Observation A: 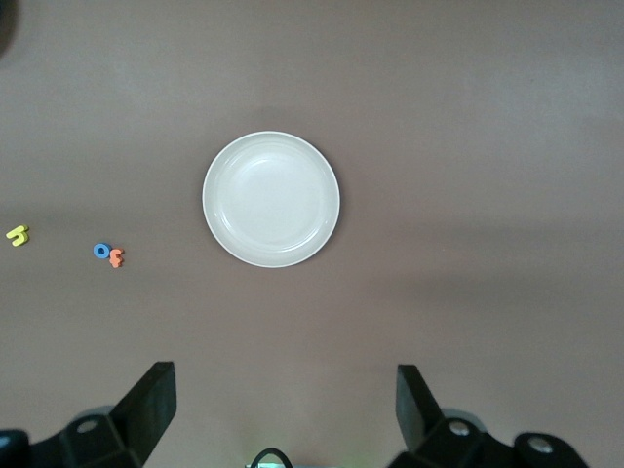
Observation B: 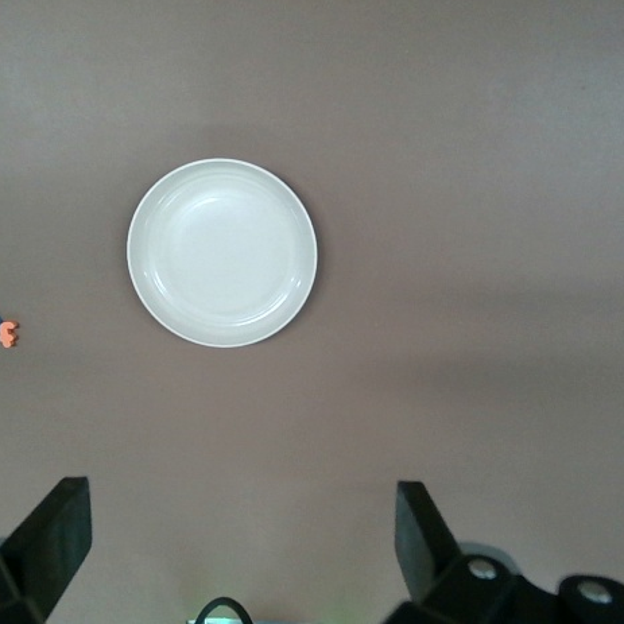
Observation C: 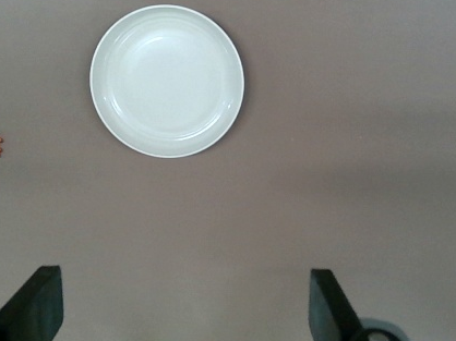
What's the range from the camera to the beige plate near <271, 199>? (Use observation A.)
56.5 centimetres

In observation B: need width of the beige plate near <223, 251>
19.9 centimetres

